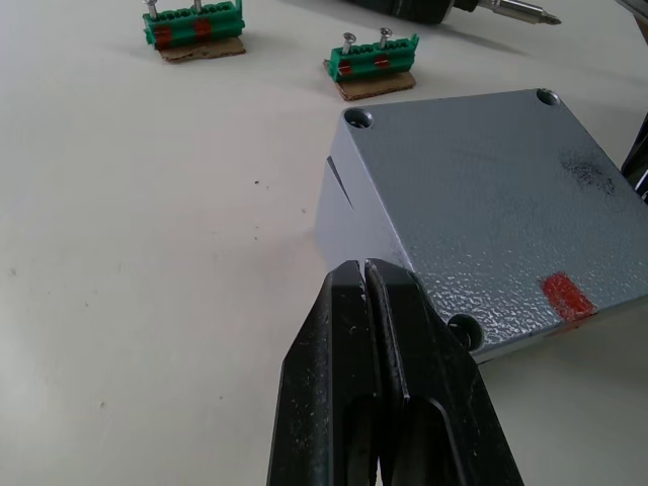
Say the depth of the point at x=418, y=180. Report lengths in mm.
103mm

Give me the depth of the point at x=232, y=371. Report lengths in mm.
126mm

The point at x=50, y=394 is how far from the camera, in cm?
11.5cm

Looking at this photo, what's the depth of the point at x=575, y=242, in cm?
10.1cm

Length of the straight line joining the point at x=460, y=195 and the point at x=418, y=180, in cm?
1.1cm

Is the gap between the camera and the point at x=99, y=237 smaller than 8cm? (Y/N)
N

